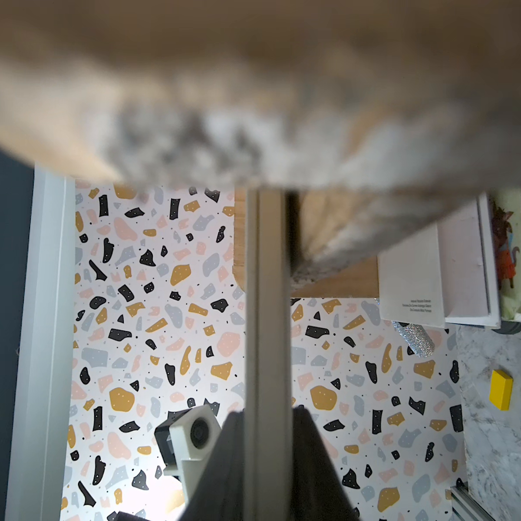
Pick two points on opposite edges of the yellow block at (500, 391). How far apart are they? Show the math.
True size ≈ 6.7 cm
Opposite edges: (499, 409), (503, 371)
Size in pixels = √((503 − 499)² + (409 − 371)²) = 38 px
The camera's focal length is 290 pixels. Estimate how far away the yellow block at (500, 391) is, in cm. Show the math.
Depth = focal length × true size / size in pixels = 290 × 6.7 / 38 = 51.1 cm
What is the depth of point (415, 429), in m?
0.707
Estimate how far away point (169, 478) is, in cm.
70.7
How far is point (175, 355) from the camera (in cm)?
74.5
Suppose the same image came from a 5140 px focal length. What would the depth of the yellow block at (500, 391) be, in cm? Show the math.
Depth = focal length × true size / size in pixels = 5140 × 6.7 / 38 = 906.3 cm
